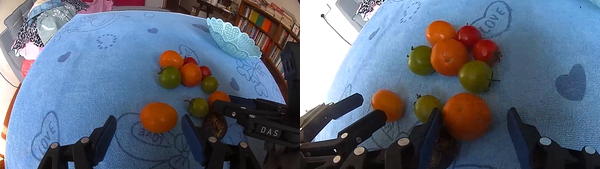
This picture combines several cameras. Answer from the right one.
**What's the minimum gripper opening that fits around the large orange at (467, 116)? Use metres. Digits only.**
0.037

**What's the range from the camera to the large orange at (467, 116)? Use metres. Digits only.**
0.111

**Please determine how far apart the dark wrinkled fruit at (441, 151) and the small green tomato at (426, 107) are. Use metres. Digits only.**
0.042

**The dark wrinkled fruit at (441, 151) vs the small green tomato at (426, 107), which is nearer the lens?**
dark wrinkled fruit

